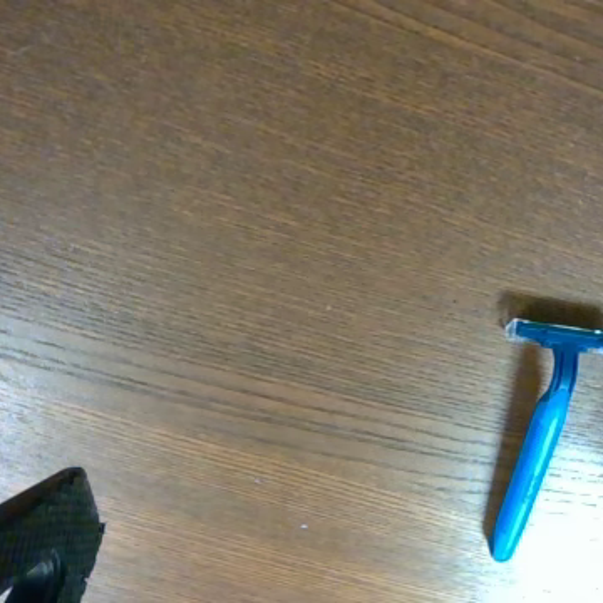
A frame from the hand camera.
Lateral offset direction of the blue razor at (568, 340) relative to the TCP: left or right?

Right, I think.

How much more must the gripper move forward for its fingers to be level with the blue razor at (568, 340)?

About 10.7 centimetres, forward only.

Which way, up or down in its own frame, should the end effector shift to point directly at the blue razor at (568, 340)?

It's down.

